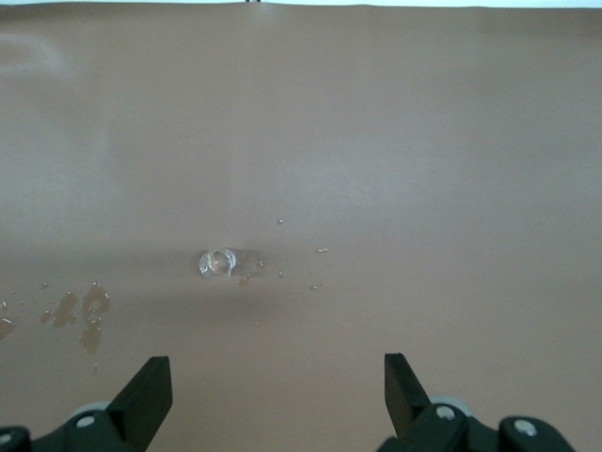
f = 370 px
What distance is the surface at column 183, row 239 from the camera at? Answer: 24.9 inches
How far into the scene is the surface at column 553, row 345, counting from the camera? Answer: 26.3 inches
Between the surface at column 506, row 290 and the surface at column 60, row 349, how far is it? Answer: 31.7 inches
How far from the surface at column 183, row 239 is the surface at column 267, row 21? Answer: 15.9 inches
How far apart, point to point, are the surface at column 553, row 345 and the surface at column 275, row 110? Answer: 26.2 inches
Depth estimate for the surface at column 60, row 349, please. Answer: 25.0 inches
